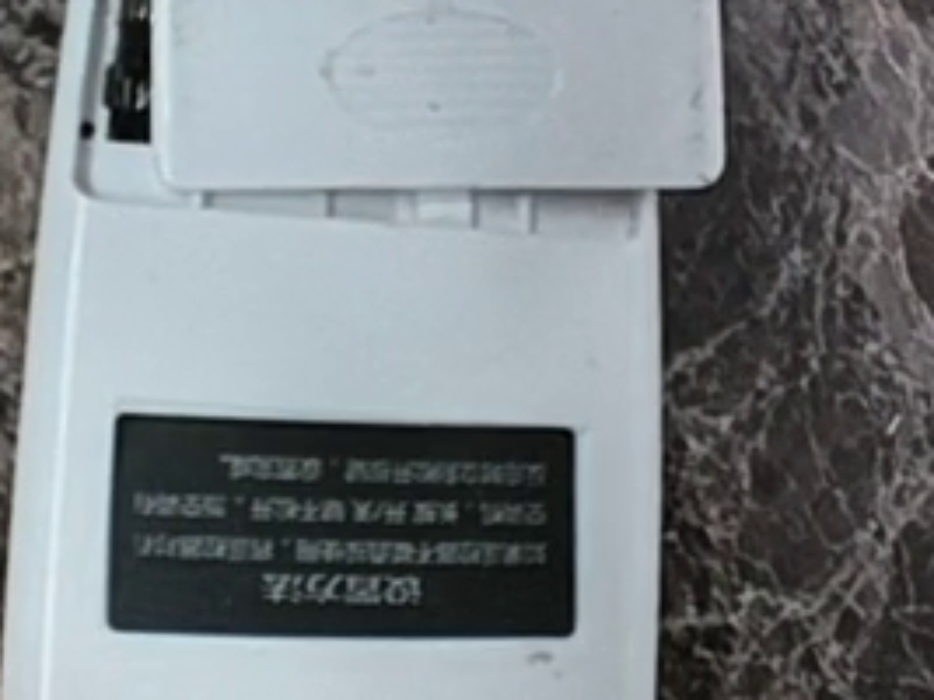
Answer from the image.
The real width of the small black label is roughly 0.6 inches.
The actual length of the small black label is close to 1.4 inches.
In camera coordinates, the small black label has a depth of 3.6 inches.
